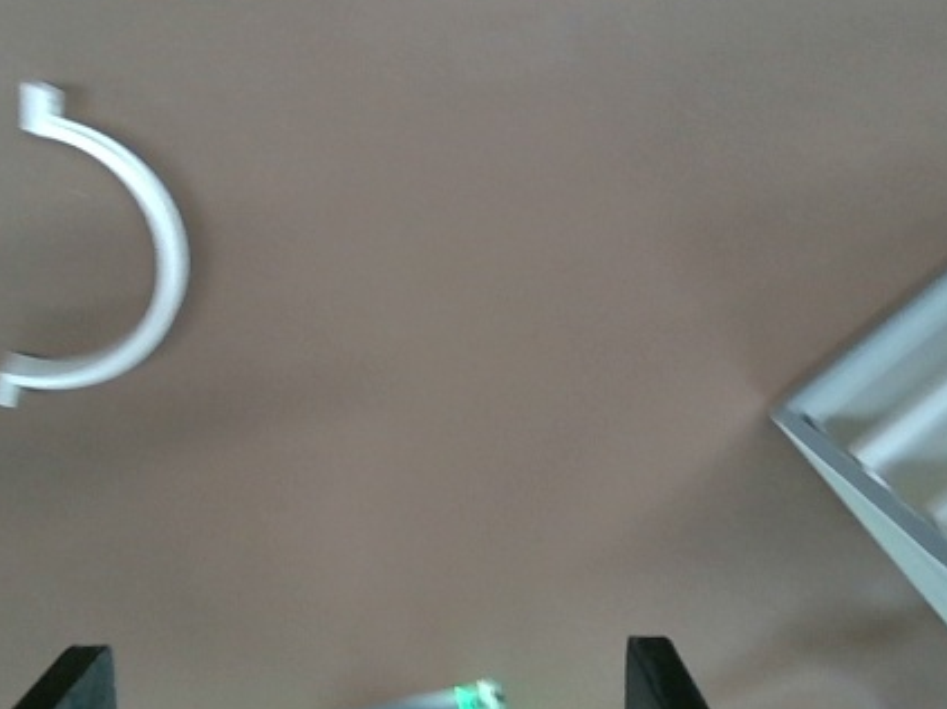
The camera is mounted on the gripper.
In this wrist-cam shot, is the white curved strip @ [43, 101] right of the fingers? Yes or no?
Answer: No
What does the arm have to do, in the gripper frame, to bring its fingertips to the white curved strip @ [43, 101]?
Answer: Left by 204 millimeters, then up by 163 millimeters, then forward by 328 millimeters
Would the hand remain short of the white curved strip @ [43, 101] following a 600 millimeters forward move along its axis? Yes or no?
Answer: No
